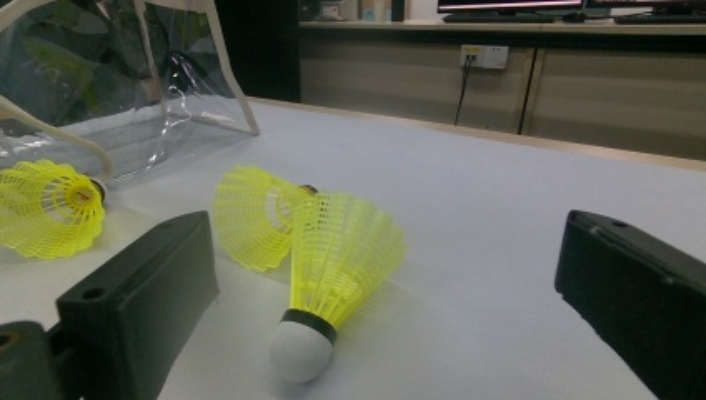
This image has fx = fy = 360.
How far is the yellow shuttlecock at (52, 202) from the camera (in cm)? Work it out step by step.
Actual size ≈ 6.5 cm
Opposite edges: (52, 162), (52, 257)
Size in the image = 257 - 162 = 95 px
Distance from the camera = focal length · actual size / size in the image = 360 · 6.5 / 95 = 24.6 cm
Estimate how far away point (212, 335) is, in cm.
17.9
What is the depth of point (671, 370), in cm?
6.0
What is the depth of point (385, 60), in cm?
161.2
